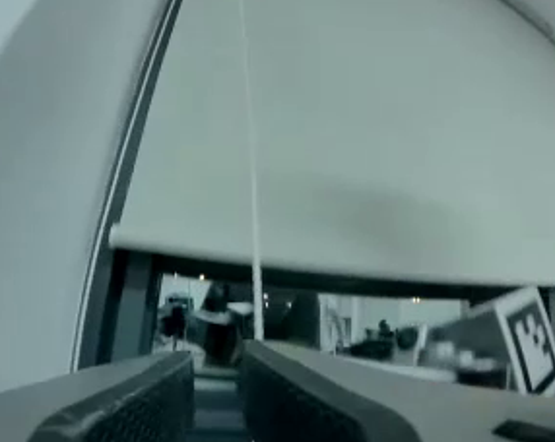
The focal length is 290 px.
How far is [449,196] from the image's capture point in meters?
0.429

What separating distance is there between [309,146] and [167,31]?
10.76 inches

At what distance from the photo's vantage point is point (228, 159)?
1.079 feet

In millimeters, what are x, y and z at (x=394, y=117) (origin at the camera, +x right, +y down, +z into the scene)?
(186, -158, 438)

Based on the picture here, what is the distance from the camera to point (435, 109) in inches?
18.98

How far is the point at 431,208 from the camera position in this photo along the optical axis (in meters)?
0.410

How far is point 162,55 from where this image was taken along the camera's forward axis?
0.347 metres

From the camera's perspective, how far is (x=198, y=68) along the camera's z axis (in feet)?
1.158

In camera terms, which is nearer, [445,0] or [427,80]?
[427,80]

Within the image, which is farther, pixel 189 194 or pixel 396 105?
pixel 396 105

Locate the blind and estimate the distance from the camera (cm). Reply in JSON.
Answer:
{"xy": [408, 103], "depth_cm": 46.0}

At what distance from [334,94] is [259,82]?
0.114 meters

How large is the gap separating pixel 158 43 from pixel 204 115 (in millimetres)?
147

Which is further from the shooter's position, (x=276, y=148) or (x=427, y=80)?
(x=427, y=80)

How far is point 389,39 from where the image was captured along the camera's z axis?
0.506 metres

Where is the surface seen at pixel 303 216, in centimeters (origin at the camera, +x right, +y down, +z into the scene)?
(3.0, -0.5, 33.9)

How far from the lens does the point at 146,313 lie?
0.318 m

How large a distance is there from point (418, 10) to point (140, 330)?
0.861 m

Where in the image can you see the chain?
(255, 221)
